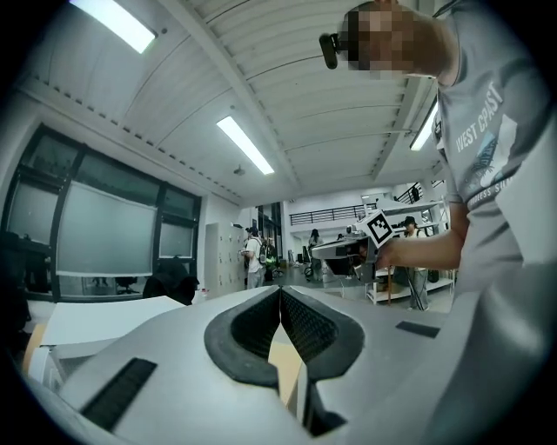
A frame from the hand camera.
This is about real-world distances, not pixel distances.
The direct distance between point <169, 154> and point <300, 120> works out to 2.34 metres.
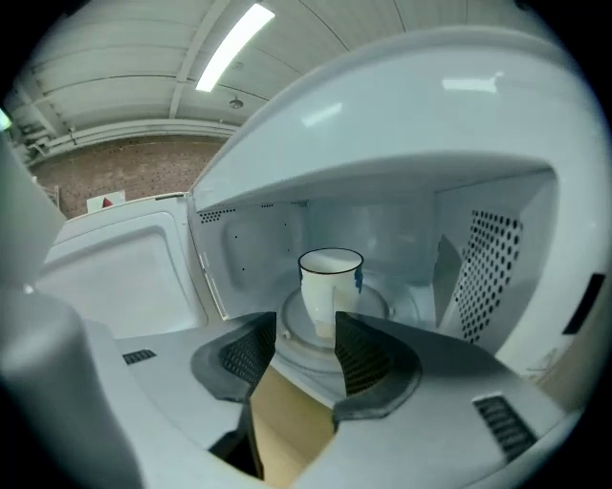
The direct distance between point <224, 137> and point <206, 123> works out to 0.59 metres.
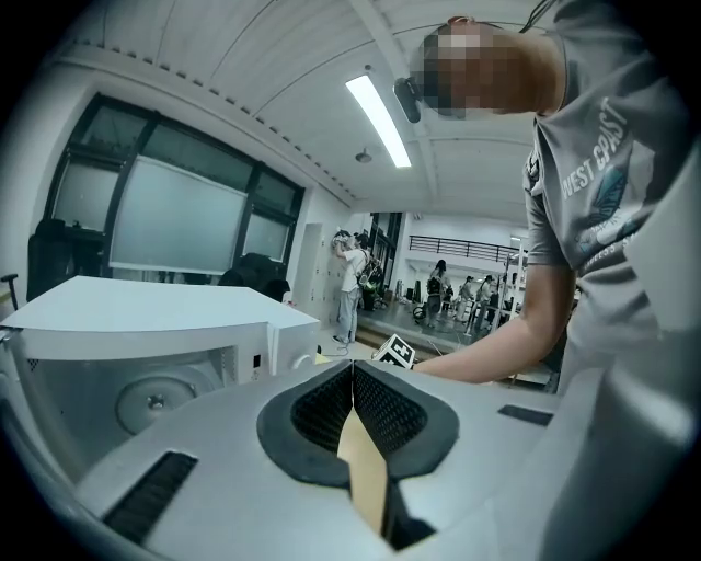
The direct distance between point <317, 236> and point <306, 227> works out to 0.35 metres.
